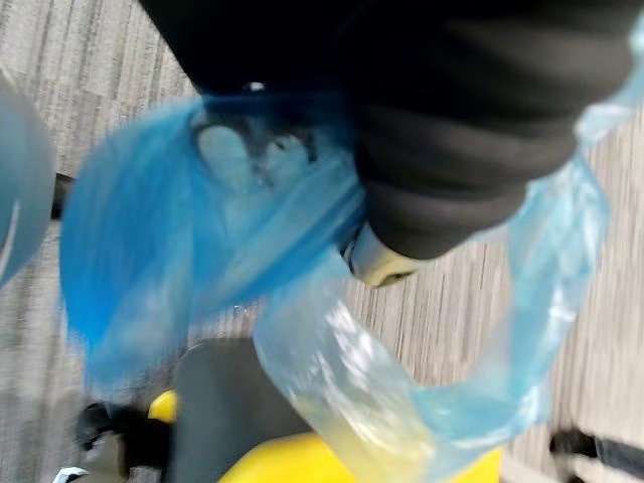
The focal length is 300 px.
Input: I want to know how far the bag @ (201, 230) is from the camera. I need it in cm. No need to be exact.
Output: 10 centimeters.
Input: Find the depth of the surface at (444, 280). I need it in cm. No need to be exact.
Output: 92 centimeters.
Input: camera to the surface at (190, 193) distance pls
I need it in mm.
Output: 102 millimeters.
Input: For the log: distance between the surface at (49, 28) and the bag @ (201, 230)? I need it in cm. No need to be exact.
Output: 59 centimeters.
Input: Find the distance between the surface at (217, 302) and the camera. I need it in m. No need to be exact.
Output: 0.11 meters.
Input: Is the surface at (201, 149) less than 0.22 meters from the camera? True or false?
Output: True.
